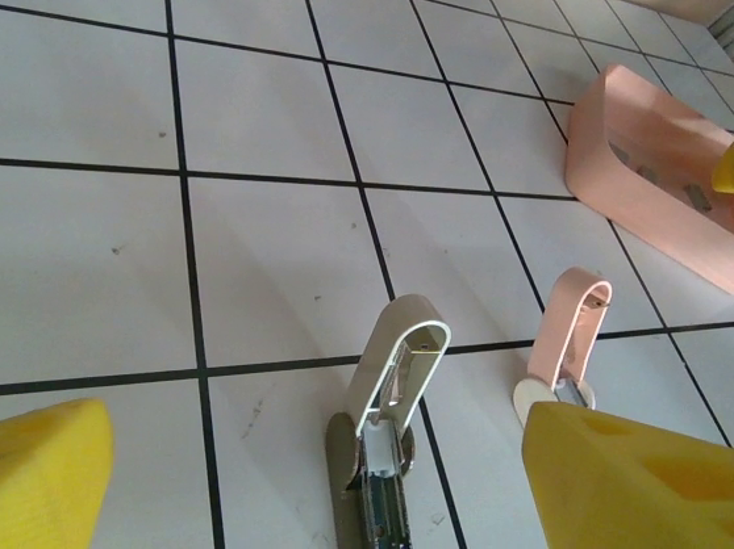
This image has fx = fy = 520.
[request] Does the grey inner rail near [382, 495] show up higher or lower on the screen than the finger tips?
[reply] lower
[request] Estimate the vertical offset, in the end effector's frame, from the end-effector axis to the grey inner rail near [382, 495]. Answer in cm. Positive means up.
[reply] -10.1
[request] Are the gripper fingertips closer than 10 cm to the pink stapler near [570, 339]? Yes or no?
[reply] no
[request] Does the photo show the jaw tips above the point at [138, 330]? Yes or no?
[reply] no
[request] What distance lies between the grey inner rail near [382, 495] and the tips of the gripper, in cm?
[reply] 12.1
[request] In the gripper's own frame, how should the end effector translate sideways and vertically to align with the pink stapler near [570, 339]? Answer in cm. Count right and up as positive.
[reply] [12.0, -7.9]
